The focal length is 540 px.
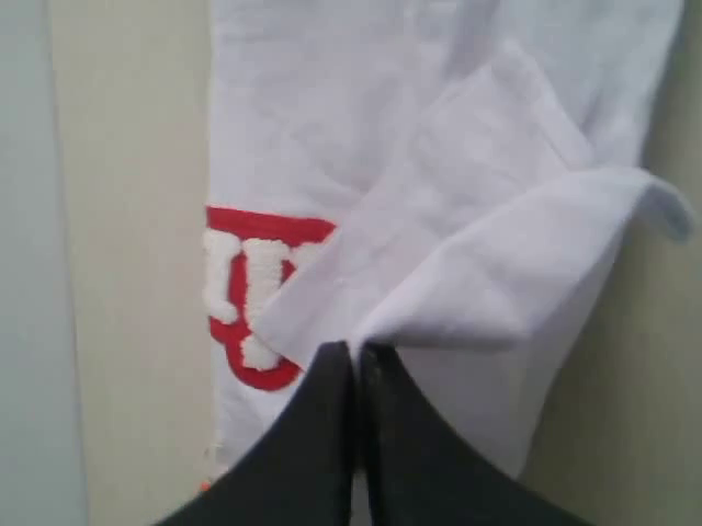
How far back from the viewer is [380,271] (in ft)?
0.753

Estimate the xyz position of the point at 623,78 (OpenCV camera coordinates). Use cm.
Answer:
(8.8, -5.1, 17.5)

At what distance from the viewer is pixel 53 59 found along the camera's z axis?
411mm

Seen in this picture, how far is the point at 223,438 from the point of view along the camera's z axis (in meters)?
0.296

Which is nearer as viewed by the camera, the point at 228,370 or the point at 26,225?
the point at 228,370

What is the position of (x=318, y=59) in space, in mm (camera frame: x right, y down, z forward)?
(-13, -80, 241)

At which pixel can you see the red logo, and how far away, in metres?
(253,309), 0.259 metres

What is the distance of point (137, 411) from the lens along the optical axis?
15.71 inches

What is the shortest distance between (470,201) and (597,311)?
0.059 m

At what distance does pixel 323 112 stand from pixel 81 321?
0.305 m

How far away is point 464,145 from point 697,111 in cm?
7.2

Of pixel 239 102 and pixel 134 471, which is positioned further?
pixel 134 471

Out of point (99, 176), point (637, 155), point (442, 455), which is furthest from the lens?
point (99, 176)

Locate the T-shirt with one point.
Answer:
[495,263]

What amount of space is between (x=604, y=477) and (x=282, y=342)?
142 millimetres

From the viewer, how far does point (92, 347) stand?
1.408ft

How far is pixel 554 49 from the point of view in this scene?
0.601 feet

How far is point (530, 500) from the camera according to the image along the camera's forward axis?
62 mm

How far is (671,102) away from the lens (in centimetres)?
17.0
